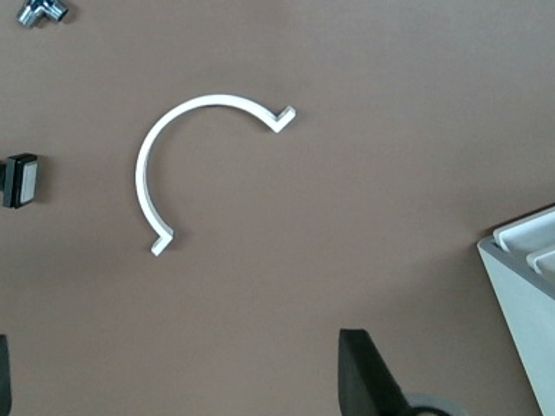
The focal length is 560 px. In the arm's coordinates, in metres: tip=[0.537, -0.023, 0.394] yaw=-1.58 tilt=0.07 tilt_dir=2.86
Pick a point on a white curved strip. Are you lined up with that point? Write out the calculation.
White curved strip: at (276, 123)
Going straight down, the gripper lands at: (208, 135)
Error right in the image ≈ 0.065 m
Error up in the image ≈ 0.014 m
Image right, in the arm's axes = (cos(yaw), sin(yaw)) = (cos(-1.58), sin(-1.58)) = (-0.009, -1.000)
Image up, in the arm's axes = (-sin(yaw), cos(yaw)) = (1.000, -0.009)
Move = error right × image right + error up × image up = 0.065 × (-0.009, -1.000) + 0.014 × (1.000, -0.009) = (0.013, -0.065) m
New position = tip + move = (0.537, -0.023) + (0.013, -0.065) = (0.550, -0.088) m
Distance to move = √(0.013² + (-0.065)²) = 0.066 m
Lined up (within 0.02 m)? 0.066 ≥ 0.02, so no
